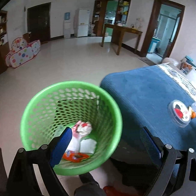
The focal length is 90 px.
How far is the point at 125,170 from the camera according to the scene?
517mm

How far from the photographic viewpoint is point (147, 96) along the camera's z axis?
24.2 centimetres

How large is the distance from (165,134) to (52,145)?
22.7 centimetres

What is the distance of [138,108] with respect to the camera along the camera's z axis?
8.33 inches

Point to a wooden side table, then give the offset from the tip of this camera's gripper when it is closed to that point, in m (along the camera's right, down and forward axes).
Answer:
(122,33), offset (0.520, -1.590, 1.631)

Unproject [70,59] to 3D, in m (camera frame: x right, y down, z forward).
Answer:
(-0.606, -0.825, 1.844)

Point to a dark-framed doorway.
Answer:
(164,28)

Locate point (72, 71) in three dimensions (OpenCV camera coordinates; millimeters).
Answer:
(-439, -448, 1525)

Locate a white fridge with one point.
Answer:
(82, 22)

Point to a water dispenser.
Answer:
(67, 25)

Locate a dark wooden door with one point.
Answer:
(38, 22)

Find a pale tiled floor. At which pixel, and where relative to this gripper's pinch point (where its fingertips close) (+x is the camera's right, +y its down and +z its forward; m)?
(69, 66), offset (-0.552, -0.638, 1.515)

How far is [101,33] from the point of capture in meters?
3.66

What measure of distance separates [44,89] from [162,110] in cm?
36.0

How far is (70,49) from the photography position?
7.484 feet

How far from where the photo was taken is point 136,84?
0.893ft

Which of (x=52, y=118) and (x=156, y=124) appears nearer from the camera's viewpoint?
(x=156, y=124)

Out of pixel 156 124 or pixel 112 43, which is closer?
pixel 156 124

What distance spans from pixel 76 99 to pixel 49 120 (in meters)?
0.14

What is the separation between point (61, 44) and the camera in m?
2.69

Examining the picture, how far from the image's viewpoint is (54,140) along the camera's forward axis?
8.0 centimetres

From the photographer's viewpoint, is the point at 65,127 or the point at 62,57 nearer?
the point at 65,127

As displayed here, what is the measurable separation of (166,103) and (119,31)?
3272 mm
